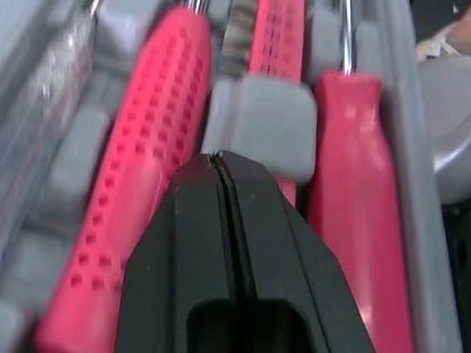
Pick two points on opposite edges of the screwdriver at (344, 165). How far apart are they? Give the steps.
Actual span ≈ 2.1 cm
Edges: (316, 169), (392, 160)
Apparent span = √((392 - 316)² + (169 - 160)²) = 77 px
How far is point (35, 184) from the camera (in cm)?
10.3
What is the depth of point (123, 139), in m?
0.109
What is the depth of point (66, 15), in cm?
12.8
